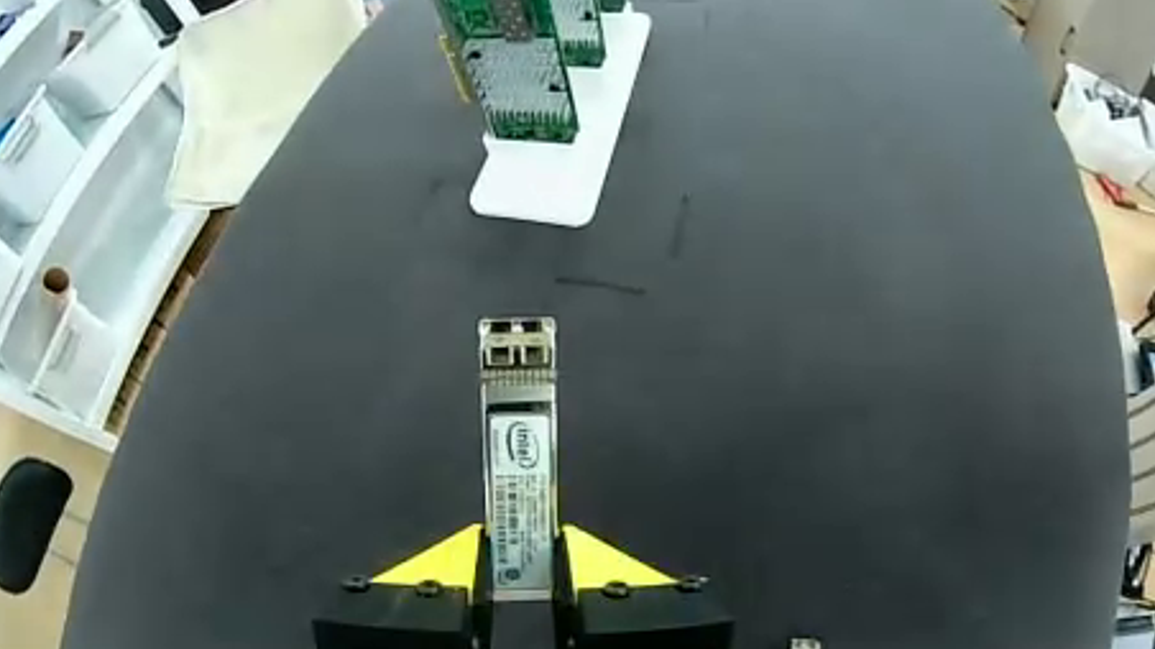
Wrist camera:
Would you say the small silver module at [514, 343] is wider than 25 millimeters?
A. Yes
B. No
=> B
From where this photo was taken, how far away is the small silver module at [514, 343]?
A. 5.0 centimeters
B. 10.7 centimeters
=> B
